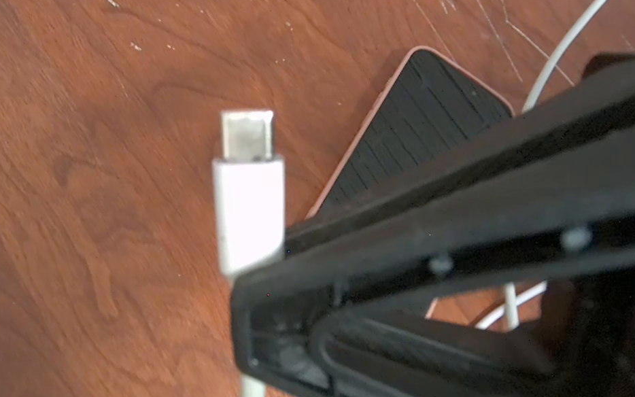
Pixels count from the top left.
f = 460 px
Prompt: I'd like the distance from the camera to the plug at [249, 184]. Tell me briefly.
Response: Maybe 7.5 centimetres.

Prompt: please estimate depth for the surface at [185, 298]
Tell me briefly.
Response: Somewhere near 20.0 centimetres.

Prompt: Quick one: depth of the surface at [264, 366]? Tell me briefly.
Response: Maybe 7.5 centimetres.

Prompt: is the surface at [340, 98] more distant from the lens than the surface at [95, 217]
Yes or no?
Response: Yes

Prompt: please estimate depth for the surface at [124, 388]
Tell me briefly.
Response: That's 17.8 centimetres.

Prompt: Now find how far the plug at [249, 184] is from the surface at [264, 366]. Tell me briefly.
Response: Straight line: 2.9 centimetres.

